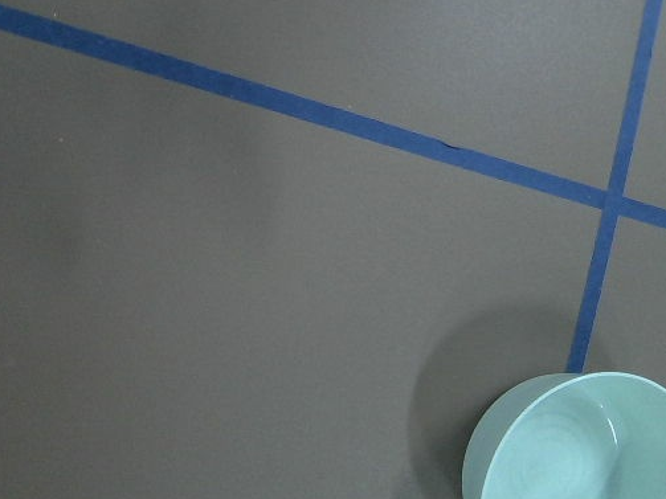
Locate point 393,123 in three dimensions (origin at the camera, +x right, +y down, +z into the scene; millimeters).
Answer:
(29, -59, 288)

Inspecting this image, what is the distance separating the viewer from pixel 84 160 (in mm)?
264

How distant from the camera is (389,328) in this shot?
0.957 feet

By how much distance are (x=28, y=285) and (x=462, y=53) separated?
0.721ft

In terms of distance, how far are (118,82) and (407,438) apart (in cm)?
20.8

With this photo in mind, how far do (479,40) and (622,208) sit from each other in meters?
0.114

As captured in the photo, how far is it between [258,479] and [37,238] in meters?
0.143

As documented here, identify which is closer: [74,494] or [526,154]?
[74,494]

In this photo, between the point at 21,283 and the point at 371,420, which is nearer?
the point at 21,283

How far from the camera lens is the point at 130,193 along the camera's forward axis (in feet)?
0.879

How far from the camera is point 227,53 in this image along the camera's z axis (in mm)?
273

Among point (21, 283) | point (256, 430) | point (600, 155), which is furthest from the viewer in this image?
point (600, 155)

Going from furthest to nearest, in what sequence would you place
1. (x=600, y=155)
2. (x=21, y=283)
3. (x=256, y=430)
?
(x=600, y=155)
(x=256, y=430)
(x=21, y=283)

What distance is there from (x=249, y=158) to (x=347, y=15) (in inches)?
3.15

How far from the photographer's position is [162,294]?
272 mm

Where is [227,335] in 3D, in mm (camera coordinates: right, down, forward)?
(-47, 39, 278)

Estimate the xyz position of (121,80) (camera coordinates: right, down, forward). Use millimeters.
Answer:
(-89, -72, 265)

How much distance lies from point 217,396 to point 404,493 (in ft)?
0.336

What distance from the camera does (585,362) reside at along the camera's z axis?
312 mm

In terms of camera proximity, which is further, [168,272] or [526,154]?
[526,154]

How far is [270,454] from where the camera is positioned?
0.930ft

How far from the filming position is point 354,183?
0.937 feet

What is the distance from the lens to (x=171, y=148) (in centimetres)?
27.0
